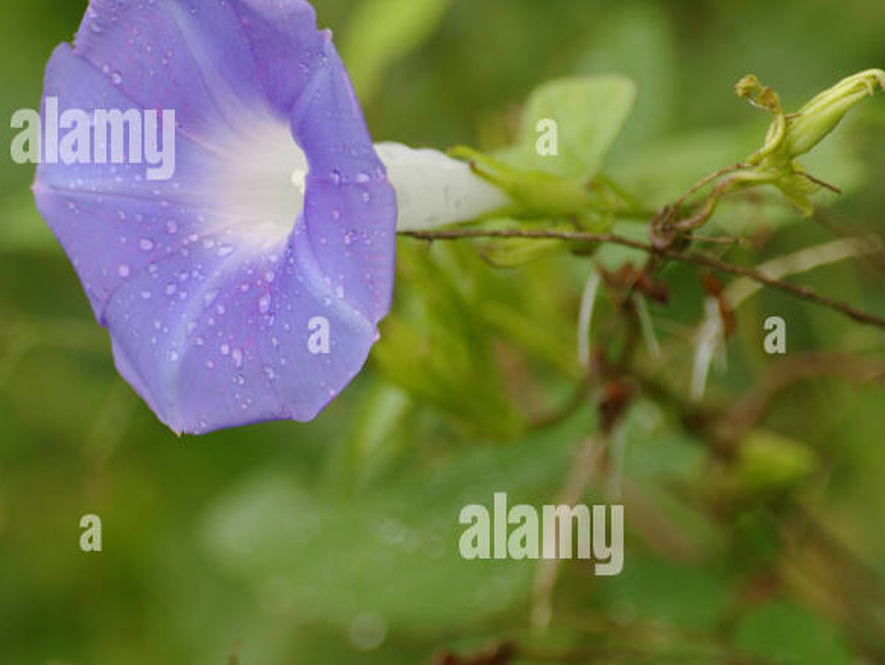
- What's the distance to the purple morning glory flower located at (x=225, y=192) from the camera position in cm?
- About 31.2 cm
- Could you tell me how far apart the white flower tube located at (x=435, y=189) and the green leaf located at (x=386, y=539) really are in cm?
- About 6.4 cm
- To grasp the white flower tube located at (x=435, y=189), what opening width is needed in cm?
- About 0.9 cm
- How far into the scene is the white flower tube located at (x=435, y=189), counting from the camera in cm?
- About 29.3 cm
